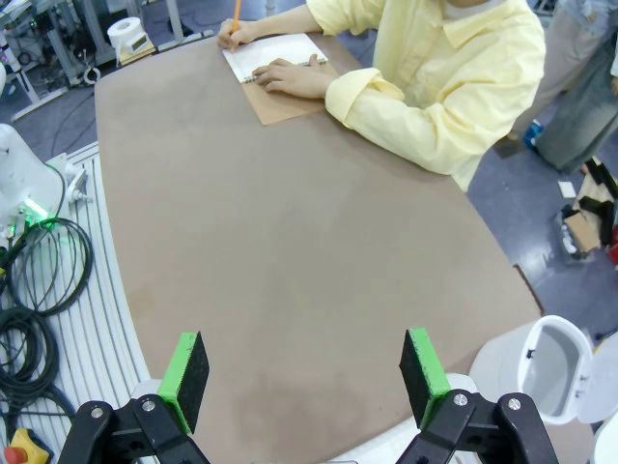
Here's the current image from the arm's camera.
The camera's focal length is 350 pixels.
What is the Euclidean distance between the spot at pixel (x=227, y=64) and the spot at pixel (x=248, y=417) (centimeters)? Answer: 70.3 cm
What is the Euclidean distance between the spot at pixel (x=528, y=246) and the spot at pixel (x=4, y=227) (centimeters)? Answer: 212.3 cm
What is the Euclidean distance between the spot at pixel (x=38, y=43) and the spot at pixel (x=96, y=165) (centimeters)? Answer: 213.5 cm
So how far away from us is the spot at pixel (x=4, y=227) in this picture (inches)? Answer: 22.7 in
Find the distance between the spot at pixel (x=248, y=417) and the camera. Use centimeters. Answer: 42.2 cm
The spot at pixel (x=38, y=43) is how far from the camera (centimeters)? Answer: 168.7 cm
